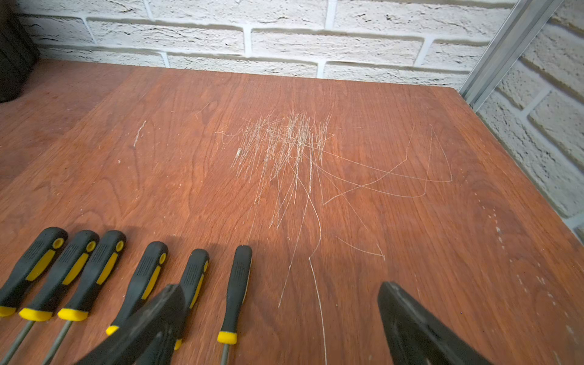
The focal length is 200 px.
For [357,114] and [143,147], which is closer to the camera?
[143,147]

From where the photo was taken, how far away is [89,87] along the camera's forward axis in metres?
0.348

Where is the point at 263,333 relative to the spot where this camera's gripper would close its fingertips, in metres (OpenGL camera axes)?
(-0.014, -0.051, -0.049)

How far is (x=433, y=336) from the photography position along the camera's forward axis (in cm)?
6.9

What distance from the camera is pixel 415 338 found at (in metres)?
0.073

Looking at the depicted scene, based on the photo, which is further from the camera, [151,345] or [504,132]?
[504,132]

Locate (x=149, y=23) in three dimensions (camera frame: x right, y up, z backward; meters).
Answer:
(-0.229, 0.252, -0.353)

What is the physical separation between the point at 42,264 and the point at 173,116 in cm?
20.4

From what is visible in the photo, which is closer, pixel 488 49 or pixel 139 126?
pixel 139 126

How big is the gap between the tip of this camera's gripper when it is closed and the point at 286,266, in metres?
0.079

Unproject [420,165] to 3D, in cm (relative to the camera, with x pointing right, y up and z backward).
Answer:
(16.9, 1.5, -24.9)

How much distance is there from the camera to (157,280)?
165mm

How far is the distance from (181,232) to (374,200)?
0.194 m

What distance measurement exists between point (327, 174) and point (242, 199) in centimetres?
9.9

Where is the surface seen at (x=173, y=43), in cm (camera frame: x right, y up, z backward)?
(-19.6, 22.9, -37.0)

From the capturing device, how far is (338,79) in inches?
15.29

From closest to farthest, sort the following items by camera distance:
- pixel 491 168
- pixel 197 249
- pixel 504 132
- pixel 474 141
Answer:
1. pixel 197 249
2. pixel 491 168
3. pixel 474 141
4. pixel 504 132

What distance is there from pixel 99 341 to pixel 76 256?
0.062 metres

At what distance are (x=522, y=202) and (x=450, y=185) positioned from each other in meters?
0.070

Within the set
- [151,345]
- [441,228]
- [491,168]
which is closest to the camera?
[151,345]

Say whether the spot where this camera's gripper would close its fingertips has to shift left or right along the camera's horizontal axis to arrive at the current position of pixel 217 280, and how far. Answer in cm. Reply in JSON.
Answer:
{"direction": "left", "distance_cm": 5.3}

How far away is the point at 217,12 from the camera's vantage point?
1.099ft

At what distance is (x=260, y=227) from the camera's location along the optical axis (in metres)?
0.194

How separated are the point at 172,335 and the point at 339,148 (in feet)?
0.774

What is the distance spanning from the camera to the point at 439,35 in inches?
12.98

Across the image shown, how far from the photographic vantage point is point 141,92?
1.117 ft

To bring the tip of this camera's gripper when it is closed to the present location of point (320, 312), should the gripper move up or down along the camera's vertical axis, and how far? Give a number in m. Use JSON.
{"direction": "down", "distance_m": 0.042}
